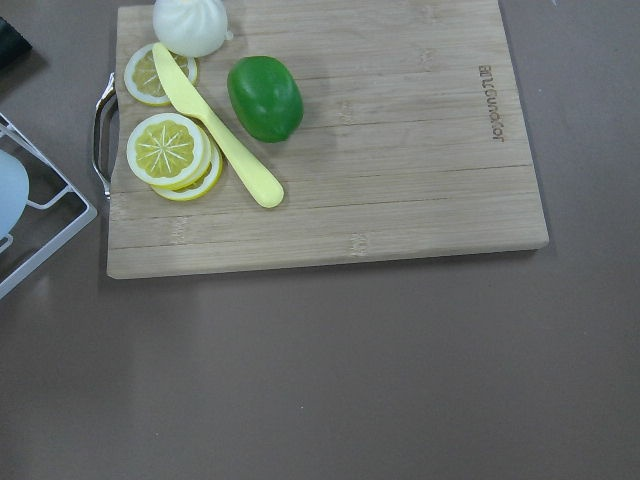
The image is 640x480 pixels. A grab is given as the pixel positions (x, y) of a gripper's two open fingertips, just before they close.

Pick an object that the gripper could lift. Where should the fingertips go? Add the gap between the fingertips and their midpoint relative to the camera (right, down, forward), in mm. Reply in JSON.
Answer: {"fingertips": [[226, 128], [306, 89]], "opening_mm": 70, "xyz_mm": [-42, -105, 363]}

